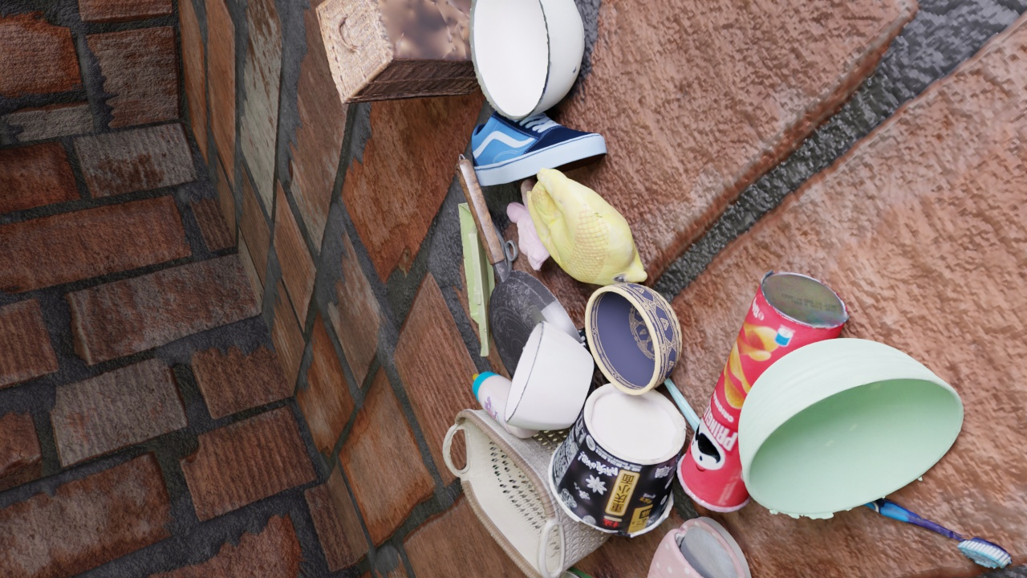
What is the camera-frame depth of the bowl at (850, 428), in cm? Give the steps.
Edge pixels: (739, 422), (963, 422)
True span across the line of sight ~ 16.2 cm
Span in the image = 963 - 739 = 224 px
Focal length ~ 740 px
Depth = focal length * true span / span in the image = 740 * 16.2 / 224 = 53.5 cm
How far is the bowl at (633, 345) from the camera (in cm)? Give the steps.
Edge pixels: (633, 283), (633, 394)
True span across the line of sight ~ 11.3 cm
Span in the image = 394 - 283 = 111 px
Depth = focal length * true span / span in the image = 740 * 11.3 / 111 = 75.3 cm
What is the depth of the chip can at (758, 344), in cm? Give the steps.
Edge pixels: (816, 278), (694, 499)
True span across the line of sight ~ 21.6 cm
Span in the image = sqrt((816 - 694)**2 + (499 - 278)**2) = 252 px
Depth = focal length * true span / span in the image = 740 * 21.6 / 252 = 63.4 cm
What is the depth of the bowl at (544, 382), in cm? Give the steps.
Edge pixels: (563, 330), (525, 429)
True span across the line of sight ~ 11.2 cm
Span in the image = sqrt((563 - 525)**2 + (429 - 330)**2) = 106 px
Depth = focal length * true span / span in the image = 740 * 11.2 / 106 = 78.2 cm
